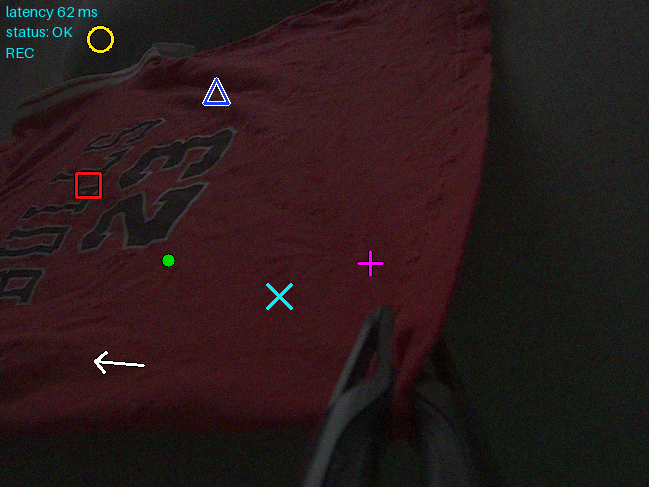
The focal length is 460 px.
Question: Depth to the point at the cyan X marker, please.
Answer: ~0.182 meters

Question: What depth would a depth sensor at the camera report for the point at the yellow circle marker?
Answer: ~0.555 meters

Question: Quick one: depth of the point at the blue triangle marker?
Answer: ~0.313 meters

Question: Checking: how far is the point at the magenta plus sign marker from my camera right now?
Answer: ~0.173 meters

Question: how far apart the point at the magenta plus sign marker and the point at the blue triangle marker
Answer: ~0.195 meters

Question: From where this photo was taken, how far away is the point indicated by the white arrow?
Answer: ~0.195 meters

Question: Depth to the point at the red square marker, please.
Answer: ~0.305 meters

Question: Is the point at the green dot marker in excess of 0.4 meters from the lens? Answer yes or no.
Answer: No

